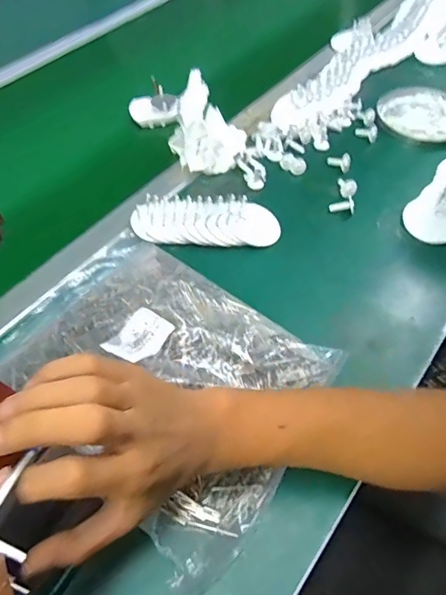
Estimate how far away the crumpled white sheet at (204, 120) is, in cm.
60.7
